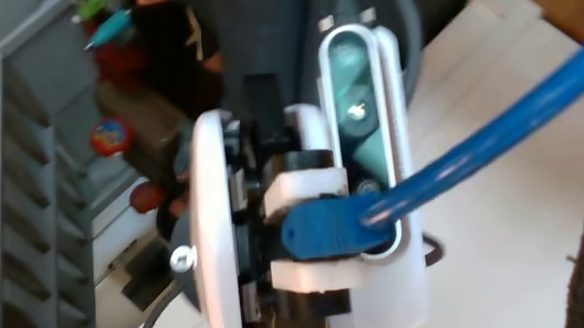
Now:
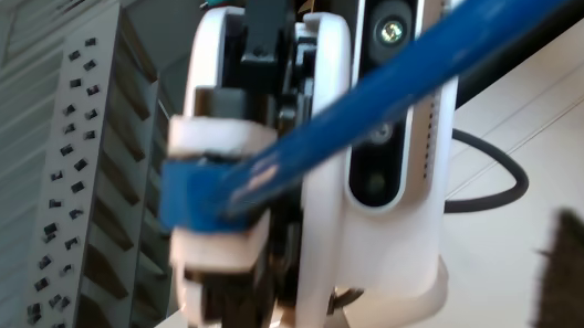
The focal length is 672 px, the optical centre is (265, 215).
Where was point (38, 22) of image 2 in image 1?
out of view
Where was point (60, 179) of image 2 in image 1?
out of view
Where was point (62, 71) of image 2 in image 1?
out of view
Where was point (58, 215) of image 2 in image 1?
out of view
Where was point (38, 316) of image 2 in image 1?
out of view
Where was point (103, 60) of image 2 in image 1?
out of view
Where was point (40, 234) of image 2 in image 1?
out of view
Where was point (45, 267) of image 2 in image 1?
out of view
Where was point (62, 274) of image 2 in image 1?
out of view
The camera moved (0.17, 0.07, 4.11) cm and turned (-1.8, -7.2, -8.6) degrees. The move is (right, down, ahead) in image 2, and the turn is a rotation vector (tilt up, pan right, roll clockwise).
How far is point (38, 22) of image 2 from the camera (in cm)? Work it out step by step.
Same point in image 1: out of view, so can't triangulate
Depth ≈ 374.5 cm
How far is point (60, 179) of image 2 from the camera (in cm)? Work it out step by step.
Same point in image 1: out of view, so can't triangulate
Depth ≈ 326.5 cm
